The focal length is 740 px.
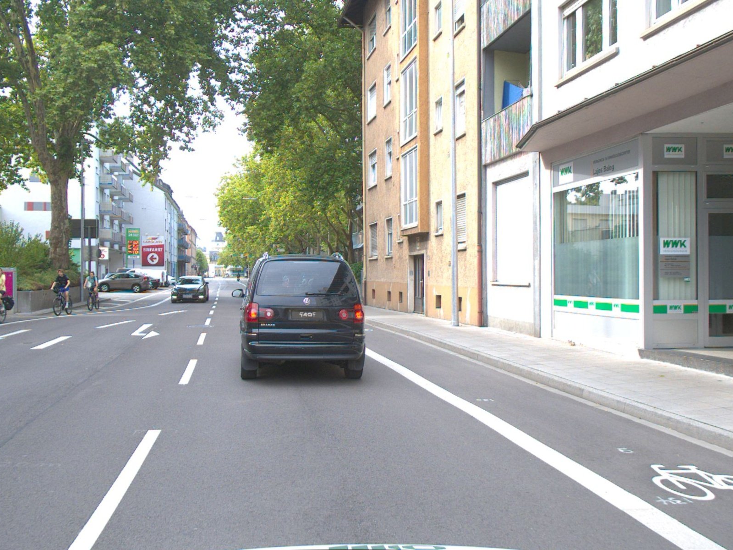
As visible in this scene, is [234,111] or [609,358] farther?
[234,111]

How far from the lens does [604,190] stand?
51.9 ft

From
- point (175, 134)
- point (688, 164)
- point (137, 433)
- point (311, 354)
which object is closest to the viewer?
point (137, 433)

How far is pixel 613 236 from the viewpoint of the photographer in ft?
42.4

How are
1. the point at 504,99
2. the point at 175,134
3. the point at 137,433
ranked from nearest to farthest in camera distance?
the point at 137,433 → the point at 504,99 → the point at 175,134

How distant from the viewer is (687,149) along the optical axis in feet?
38.7

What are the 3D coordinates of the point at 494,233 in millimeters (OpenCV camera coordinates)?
(3144, -975, 18344)

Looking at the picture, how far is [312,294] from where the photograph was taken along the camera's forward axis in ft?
31.1

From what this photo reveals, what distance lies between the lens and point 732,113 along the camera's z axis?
1053 centimetres

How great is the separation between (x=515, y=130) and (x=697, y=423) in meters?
10.3

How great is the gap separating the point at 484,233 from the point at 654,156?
7.22m

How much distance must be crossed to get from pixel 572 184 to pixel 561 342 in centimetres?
287

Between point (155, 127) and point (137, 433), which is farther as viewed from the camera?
point (155, 127)

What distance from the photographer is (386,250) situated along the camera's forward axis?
97.6 feet

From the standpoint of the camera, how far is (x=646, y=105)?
11.3m

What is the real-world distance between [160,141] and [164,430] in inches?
1851

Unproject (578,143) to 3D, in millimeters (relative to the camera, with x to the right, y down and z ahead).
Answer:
(3967, -2341, 13946)

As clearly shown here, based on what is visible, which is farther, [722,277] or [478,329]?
[478,329]

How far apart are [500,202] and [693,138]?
6733 mm

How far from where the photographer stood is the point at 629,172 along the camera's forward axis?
480 inches

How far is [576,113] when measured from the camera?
12.0 metres

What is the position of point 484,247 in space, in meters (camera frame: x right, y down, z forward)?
(2.98, -0.67, 18.79)

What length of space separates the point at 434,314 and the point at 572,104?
10.1 meters
